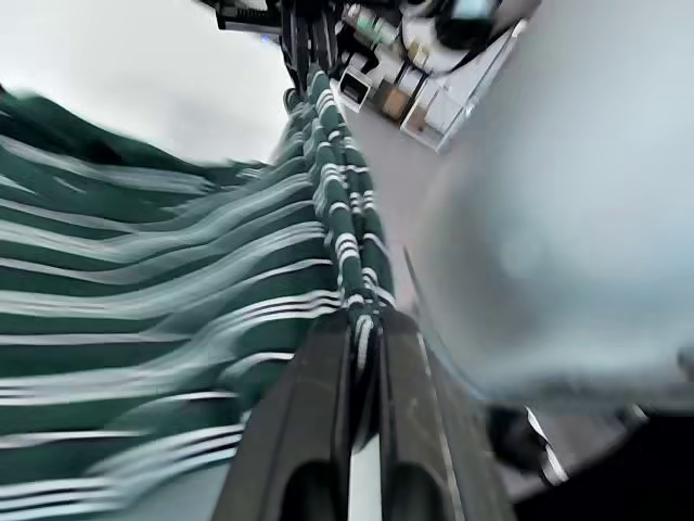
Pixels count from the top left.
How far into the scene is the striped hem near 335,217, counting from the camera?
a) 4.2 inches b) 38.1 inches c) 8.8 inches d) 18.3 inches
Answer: a)
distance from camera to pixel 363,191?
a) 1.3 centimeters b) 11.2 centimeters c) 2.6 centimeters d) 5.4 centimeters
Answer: b)
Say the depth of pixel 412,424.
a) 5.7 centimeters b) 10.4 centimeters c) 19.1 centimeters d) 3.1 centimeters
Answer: a)
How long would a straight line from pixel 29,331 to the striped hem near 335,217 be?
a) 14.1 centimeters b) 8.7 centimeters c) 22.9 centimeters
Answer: a)
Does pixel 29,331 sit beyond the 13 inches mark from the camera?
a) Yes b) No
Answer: b)
